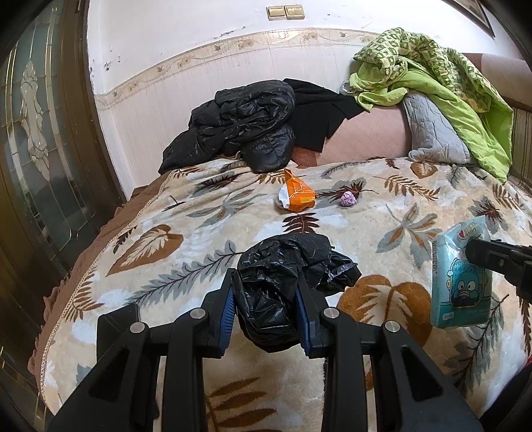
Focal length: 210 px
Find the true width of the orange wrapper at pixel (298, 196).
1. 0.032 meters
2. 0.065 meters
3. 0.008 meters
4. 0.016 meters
2. 0.065 meters

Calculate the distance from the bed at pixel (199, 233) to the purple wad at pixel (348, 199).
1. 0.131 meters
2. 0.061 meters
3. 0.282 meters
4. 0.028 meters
3. 0.282 meters

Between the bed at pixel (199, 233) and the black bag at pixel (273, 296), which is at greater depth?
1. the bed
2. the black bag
1. the bed

